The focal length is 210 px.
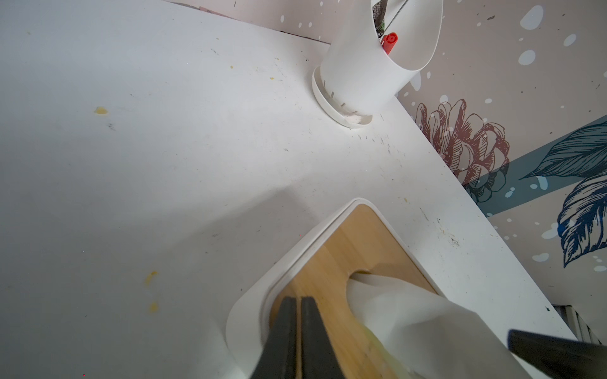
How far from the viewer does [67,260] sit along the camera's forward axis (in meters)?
0.11

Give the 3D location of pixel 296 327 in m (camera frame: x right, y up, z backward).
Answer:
(-0.001, -0.052, -0.082)

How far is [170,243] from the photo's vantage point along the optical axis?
0.464ft

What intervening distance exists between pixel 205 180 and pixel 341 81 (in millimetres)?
213

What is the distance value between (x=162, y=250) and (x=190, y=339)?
2.09 inches

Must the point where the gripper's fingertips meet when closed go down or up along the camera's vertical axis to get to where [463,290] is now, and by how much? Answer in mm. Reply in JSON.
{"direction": "down", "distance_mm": 82}

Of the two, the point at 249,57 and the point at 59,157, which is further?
the point at 249,57

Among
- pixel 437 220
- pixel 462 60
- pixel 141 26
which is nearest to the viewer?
pixel 141 26

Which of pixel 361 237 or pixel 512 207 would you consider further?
pixel 512 207

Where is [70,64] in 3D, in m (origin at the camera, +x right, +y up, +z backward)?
(-0.177, 0.087, -0.164)

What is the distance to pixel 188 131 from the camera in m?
0.19

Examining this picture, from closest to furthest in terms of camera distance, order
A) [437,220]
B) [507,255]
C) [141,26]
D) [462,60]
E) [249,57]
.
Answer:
1. [141,26]
2. [249,57]
3. [437,220]
4. [507,255]
5. [462,60]

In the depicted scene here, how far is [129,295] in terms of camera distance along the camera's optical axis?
0.12 m

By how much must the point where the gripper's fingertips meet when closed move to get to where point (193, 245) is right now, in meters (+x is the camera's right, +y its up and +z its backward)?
(-0.074, 0.011, -0.053)

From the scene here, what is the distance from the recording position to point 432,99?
538 mm

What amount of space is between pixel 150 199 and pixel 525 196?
2.209 feet

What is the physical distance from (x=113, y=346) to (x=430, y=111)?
667 mm

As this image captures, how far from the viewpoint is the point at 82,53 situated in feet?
0.57

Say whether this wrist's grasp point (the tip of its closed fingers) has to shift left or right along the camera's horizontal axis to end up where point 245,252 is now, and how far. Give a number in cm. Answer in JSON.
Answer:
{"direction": "left", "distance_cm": 4.2}

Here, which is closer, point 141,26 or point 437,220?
point 141,26

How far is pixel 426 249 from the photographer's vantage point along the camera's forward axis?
287 mm

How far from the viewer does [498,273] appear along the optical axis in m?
0.36

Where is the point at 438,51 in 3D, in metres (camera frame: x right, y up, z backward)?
(0.329, 0.297, -0.506)

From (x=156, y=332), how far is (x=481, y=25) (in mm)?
683

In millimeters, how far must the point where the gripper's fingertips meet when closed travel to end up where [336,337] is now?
29

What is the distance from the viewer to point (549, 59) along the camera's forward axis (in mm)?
392

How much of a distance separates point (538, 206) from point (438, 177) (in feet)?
0.80
